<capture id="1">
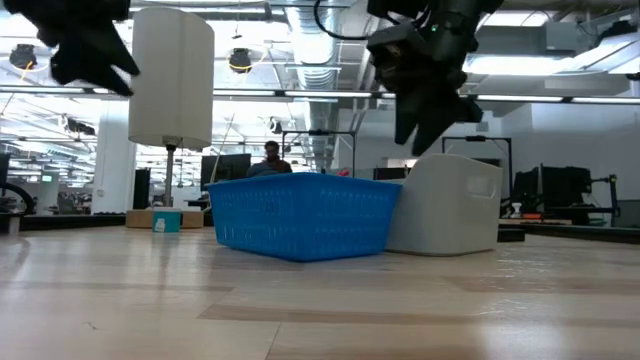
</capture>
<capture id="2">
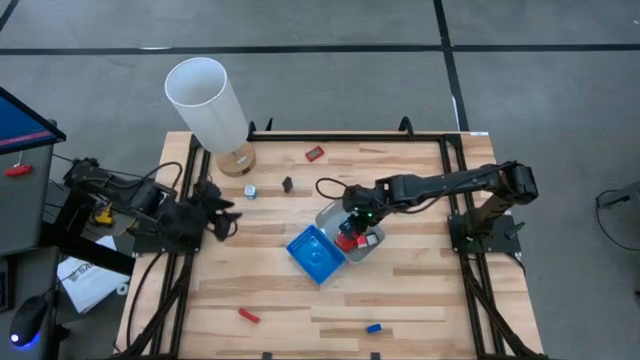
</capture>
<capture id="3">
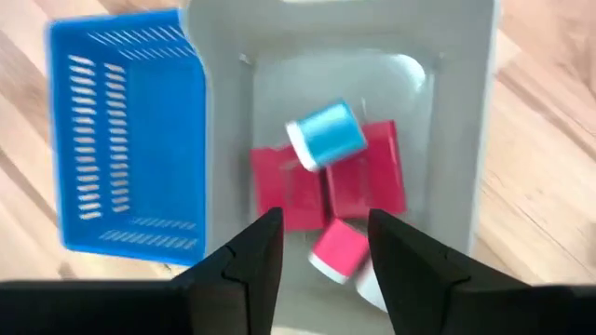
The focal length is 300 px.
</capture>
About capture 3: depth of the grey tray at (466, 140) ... 133 millimeters
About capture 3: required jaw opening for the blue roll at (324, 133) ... 36 millimeters
